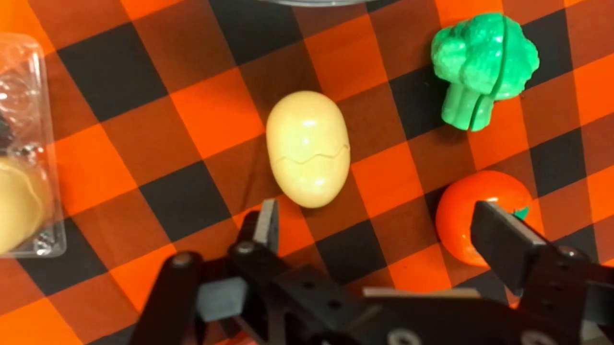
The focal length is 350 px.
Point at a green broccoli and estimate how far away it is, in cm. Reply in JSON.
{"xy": [479, 67], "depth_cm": 17.1}
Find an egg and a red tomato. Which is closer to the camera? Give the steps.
Egg: pixel (309, 148), depth ≈ 17.0 cm
Red tomato: pixel (453, 221), depth ≈ 21.2 cm
Depths: 17.0 < 21.2
Closer: egg
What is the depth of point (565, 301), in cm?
8.7
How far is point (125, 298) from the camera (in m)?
0.221
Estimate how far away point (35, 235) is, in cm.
18.4
